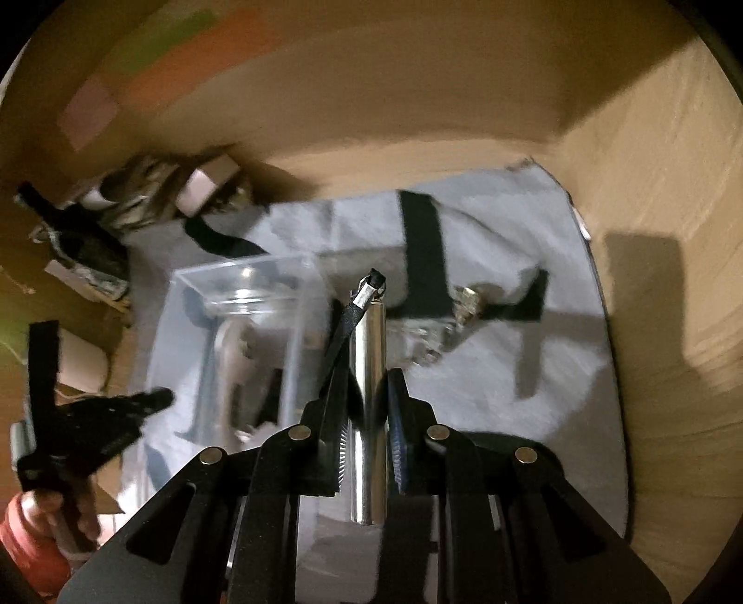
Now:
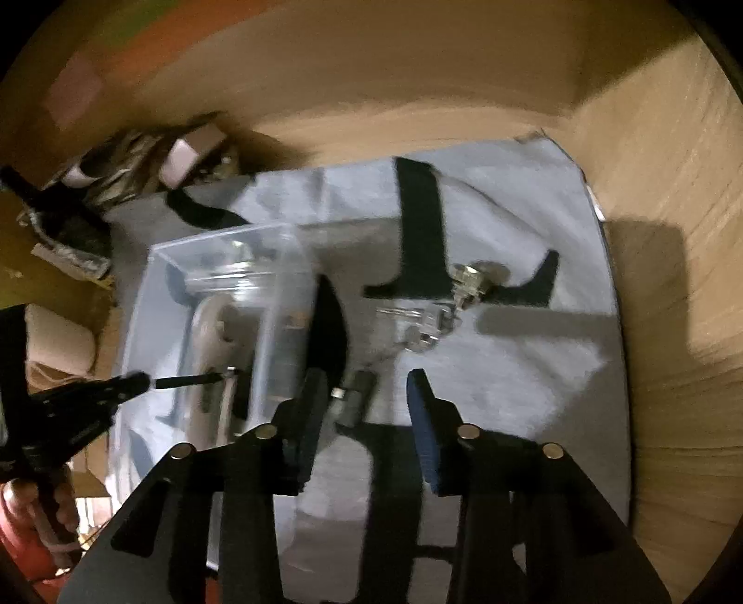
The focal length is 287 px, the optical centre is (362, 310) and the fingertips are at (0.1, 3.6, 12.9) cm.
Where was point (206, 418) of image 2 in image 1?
[231, 431]
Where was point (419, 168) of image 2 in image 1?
[421, 200]
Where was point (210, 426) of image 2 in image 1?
[233, 439]
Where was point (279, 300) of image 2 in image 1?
[301, 320]
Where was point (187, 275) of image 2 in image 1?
[207, 299]
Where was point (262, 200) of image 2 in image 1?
[276, 230]
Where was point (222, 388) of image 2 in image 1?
[247, 403]
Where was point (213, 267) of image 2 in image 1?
[233, 292]
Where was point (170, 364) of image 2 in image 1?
[189, 382]
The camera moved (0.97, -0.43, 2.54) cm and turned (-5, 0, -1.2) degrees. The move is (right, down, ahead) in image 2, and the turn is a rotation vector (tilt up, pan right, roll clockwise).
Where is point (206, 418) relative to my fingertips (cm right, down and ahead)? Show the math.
Same point in image 1: (231, 431)
Lens distortion: too large to triangulate
Depth by eye ~ 19.5 cm
Right of the camera ~ -12.6 cm
Down from the camera ~ 8.7 cm
From the fingertips = (right, down, depth) - fingertips = (-12.6, 8.7, 19.5) - (0.1, 3.6, 12.9) = (-12.7, 5.1, 6.6) cm
Between the fingers? no
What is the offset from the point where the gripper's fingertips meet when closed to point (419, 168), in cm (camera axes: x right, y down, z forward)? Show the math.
Same point in image 1: (421, 200)
Lens distortion: too large to triangulate
Depth by eye ~ 23.6 cm
Right of the camera ~ 5.2 cm
Down from the camera ~ -12.9 cm
From the fingertips = (right, down, depth) - fingertips = (5.2, -12.9, 23.6) - (0.1, 3.6, 12.9) = (5.1, -16.5, 10.7) cm
Between the fingers? no
